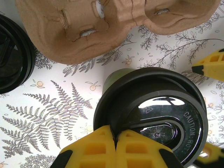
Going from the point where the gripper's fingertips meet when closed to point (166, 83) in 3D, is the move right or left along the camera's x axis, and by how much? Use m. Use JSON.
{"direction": "right", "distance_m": 0.033}

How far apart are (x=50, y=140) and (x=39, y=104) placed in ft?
0.20

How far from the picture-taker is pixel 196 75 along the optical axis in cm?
21.7

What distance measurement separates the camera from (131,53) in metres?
0.20

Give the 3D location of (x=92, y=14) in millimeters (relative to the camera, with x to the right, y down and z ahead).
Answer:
(-27, -90, 174)

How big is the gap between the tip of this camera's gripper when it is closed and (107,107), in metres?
0.02

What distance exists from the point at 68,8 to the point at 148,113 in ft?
0.52

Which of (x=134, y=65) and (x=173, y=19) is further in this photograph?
(x=134, y=65)

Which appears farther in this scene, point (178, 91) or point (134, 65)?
point (134, 65)

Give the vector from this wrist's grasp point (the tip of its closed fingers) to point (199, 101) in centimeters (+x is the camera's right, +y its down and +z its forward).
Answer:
(6.3, -2.1, 0.7)

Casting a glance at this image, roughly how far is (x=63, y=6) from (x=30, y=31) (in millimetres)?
58

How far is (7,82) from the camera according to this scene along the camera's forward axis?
15.6 centimetres

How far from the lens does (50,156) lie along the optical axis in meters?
0.22

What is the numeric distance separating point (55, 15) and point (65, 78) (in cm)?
8.0

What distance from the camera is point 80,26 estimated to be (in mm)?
175

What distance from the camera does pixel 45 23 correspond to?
14.0 centimetres

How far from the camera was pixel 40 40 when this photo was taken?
138 millimetres

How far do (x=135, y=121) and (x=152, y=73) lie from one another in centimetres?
3.3

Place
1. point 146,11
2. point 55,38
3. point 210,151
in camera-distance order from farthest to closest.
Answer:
point 146,11
point 55,38
point 210,151

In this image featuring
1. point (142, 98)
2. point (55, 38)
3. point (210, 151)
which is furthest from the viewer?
point (55, 38)

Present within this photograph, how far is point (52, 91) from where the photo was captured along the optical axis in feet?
0.64

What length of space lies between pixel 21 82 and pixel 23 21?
6.6 centimetres

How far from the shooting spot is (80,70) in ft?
0.63

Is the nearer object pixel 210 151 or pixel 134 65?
pixel 210 151

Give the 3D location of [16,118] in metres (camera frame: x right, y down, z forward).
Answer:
(-0.142, 0.051, 0.197)

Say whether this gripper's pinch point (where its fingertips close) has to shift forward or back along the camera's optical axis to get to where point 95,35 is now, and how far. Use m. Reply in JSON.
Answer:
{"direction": "forward", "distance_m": 0.069}

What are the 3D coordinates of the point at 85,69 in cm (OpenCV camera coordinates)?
(-3.9, -2.1, 19.3)
